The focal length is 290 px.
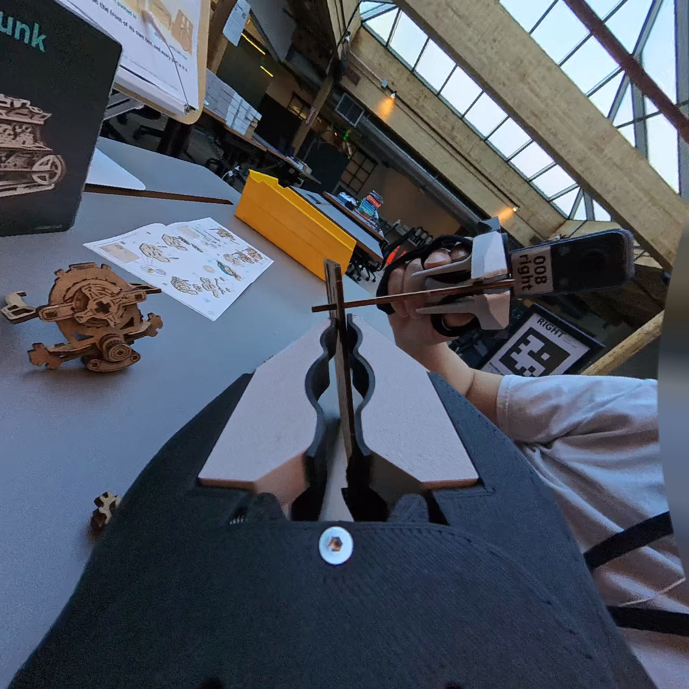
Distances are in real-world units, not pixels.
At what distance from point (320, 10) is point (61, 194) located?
7362 millimetres

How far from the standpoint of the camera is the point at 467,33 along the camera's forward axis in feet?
10.821

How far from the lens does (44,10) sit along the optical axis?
6.84 inches

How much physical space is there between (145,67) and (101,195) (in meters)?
0.163

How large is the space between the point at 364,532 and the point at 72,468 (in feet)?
0.609

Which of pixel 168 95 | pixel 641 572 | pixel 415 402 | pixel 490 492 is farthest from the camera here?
pixel 168 95

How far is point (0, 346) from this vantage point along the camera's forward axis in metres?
0.178

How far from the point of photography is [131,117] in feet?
9.936

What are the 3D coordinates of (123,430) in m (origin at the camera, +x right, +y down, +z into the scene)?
(-0.142, 0.055, 0.186)

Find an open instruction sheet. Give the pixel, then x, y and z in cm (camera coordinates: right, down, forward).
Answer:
(179,257), at (-21.3, -11.2, 37.3)

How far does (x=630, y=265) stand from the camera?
215mm

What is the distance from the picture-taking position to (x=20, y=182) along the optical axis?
22.2 cm

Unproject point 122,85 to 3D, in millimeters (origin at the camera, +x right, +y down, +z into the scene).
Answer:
(-250, -292, 326)

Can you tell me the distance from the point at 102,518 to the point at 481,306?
0.219 metres

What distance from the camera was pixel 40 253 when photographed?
247 mm

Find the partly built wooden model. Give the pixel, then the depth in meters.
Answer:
(91,317), 0.176 meters

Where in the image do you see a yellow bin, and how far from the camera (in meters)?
[294,223], 0.655 meters

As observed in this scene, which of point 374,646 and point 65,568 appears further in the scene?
point 65,568

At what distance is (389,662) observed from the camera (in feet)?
0.127

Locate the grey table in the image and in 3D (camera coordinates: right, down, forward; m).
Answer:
(74, 410), at (-0.165, 0.040, 0.177)

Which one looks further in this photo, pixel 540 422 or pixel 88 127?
pixel 540 422
